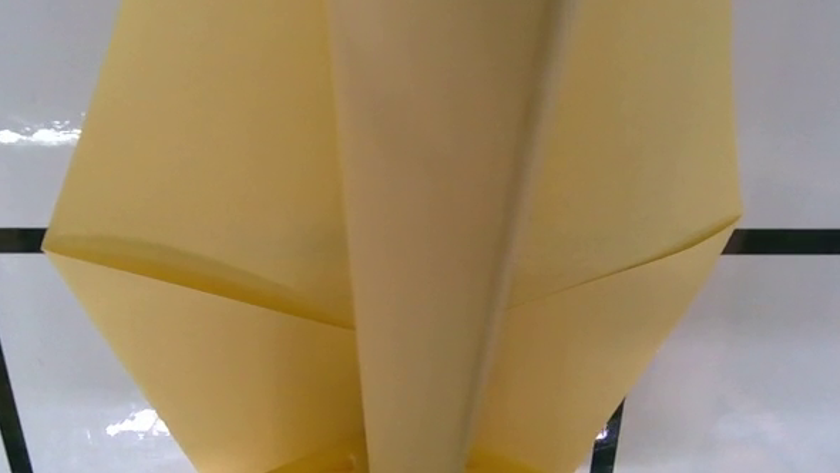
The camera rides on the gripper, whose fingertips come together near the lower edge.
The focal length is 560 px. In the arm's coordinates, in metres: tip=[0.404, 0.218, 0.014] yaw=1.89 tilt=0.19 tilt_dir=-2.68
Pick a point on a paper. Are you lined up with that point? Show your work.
Paper: pixel (313, 137)
Where the gripper would land: (396, 456)
Error right in the image ≈ -0.010 m
Error up in the image ≈ 0.054 m
Image right, in the arm's axes = (cos(yaw), sin(yaw)) = (cos(1.89), sin(1.89)) = (-0.314, 0.949)
Image up, in the arm's axes = (-sin(yaw), cos(yaw)) = (-0.949, -0.314)
Move = error right * image right + error up * image up = -0.010 * (-0.314, 0.949) + 0.054 * (-0.949, -0.314) = (-0.048, -0.026) m
Target = tip + move = (0.404, 0.218) + (-0.048, -0.026) = (0.356, 0.192) m
Length of the move = sqrt((-0.048)^2 + (-0.026)^2) = 0.055 m
Lined up (within 0.02 m)? 0.055 >= 0.02, so no
